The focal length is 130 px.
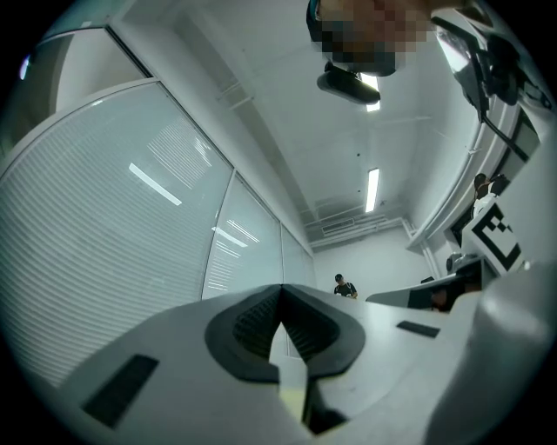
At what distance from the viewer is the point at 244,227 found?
1.023 m

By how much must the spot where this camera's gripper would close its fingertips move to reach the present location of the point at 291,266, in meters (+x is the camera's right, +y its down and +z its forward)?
(0.163, 0.538, 1.560)

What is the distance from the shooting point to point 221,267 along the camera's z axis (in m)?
0.714

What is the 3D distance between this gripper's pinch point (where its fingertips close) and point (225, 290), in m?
0.746

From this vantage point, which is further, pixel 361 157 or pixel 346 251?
pixel 346 251

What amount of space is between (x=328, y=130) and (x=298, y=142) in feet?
1.439

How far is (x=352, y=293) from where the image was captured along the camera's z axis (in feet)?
6.798

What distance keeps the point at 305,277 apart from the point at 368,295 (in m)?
1.457

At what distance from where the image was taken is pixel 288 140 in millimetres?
1565

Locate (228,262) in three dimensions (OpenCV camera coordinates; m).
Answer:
(-0.316, 0.260, 0.772)

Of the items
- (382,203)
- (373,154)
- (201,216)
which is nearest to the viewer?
(201,216)

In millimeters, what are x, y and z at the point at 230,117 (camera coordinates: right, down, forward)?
(-527, -1127, 1155)

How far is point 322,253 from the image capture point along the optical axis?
9.619ft

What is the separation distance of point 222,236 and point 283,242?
92.9 cm

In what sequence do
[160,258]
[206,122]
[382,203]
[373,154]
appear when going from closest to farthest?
[160,258] → [206,122] → [373,154] → [382,203]

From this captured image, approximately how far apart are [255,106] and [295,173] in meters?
1.097

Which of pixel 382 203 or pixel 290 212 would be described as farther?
pixel 382 203

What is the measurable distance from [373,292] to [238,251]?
280.1 cm

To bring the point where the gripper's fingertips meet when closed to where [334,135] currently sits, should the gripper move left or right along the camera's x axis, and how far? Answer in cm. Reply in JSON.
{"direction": "right", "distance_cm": 74.1}

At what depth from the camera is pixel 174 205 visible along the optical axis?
21.22 inches

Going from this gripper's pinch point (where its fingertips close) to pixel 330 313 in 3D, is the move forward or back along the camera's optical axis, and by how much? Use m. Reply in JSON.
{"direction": "back", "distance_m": 0.050}

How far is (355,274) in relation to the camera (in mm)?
2444

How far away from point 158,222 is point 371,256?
333.8 centimetres

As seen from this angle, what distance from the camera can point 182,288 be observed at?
47.4cm

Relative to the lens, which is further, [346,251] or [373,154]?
[346,251]

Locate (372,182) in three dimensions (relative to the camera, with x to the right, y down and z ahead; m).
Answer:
(1.399, -0.578, 1.674)

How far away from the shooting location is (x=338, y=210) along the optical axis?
2.778 meters
